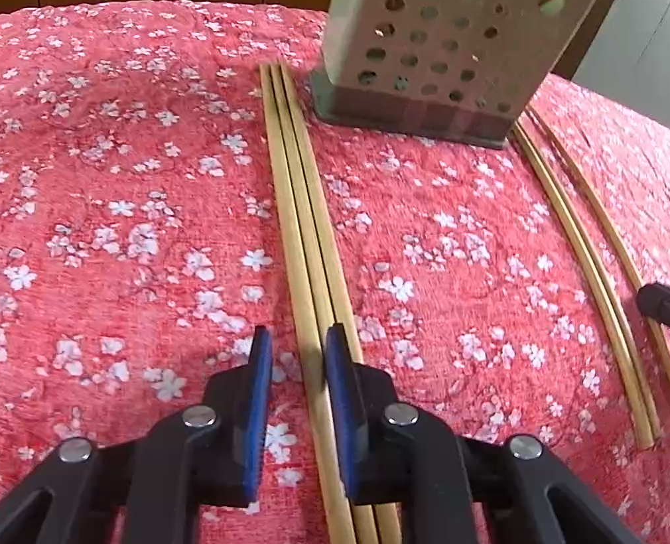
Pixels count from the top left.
I want to know how far the spot at pixel (225, 233) is from the camera. Round it.
approximately 15 cm
From where this photo was taken, how far away is the spot at pixel (51, 135)? Round it.
approximately 15 cm
Compute the depth of the grey perforated utensil holder located at (461, 26) in camera coordinates. Round it.
approximately 17 cm
Find out if the spot at pixel (162, 246) is farther than 10 cm from the camera
yes
Work out how far the spot at pixel (626, 215) is from the camera's viewpoint. Round it.
approximately 25 cm
